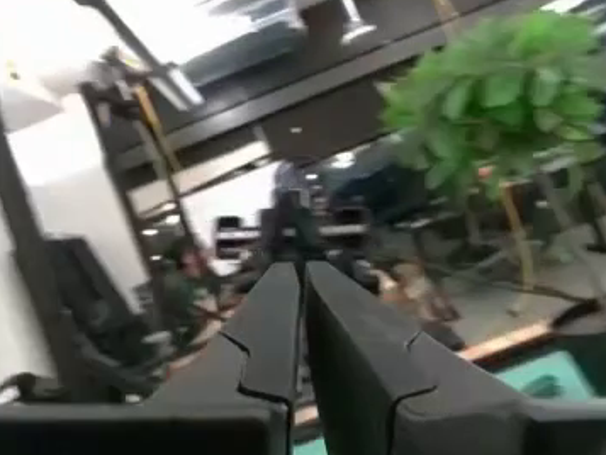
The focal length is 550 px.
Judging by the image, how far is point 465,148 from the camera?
1.736 ft

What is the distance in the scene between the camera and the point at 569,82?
474mm

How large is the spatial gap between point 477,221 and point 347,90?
147.4 centimetres

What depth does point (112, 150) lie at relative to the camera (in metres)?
4.144

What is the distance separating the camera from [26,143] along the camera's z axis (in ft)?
13.704

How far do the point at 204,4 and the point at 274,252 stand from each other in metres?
3.703

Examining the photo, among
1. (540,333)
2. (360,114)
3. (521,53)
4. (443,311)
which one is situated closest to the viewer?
(521,53)

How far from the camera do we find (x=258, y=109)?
4.602 metres

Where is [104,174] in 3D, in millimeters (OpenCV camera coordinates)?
(-1527, -411, 4107)

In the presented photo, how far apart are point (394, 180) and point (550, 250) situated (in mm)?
1279

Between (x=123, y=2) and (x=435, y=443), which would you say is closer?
(x=435, y=443)

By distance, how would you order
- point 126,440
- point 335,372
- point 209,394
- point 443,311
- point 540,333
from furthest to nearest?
1. point 443,311
2. point 540,333
3. point 335,372
4. point 209,394
5. point 126,440

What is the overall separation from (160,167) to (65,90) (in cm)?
92.3

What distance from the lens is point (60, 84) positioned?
152.84 inches

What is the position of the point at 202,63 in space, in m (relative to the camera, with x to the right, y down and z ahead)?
(-0.840, -1.371, 4.493)

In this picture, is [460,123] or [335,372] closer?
[335,372]

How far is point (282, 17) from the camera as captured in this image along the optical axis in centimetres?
426.8

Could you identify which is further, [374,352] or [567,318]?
[567,318]

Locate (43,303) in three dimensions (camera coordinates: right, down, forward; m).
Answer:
(-0.367, 0.107, 0.756)

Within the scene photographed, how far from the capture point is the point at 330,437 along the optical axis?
88 mm

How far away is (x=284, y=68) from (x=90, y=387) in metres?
4.127

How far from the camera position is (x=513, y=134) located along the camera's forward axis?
0.503m

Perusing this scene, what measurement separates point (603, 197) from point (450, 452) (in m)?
5.506
